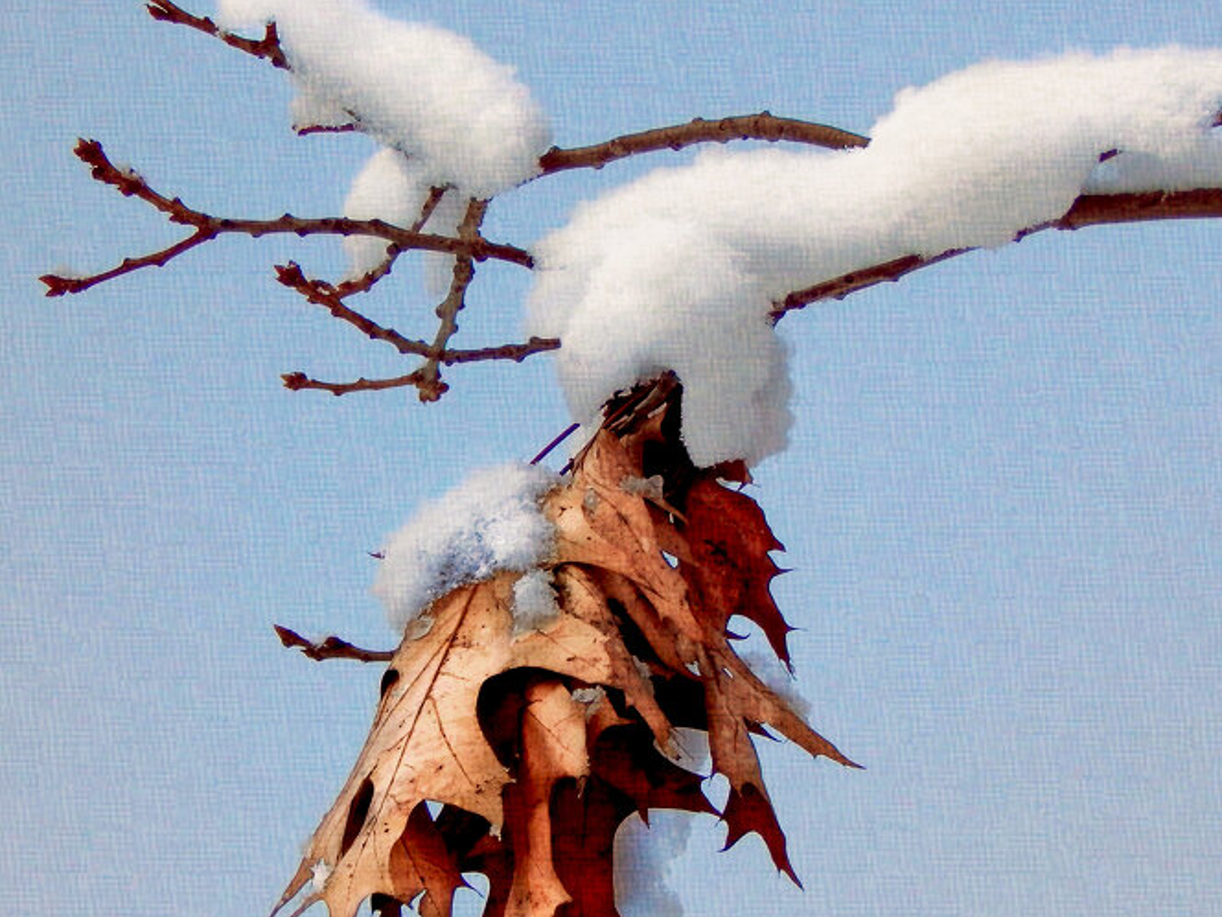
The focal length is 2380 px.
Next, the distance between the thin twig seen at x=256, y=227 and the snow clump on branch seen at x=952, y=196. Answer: 155 mm
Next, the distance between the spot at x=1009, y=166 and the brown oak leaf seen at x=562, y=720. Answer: 167 mm
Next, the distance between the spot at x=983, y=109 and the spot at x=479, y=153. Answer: 118 mm
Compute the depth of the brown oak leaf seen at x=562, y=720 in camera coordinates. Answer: 474 mm
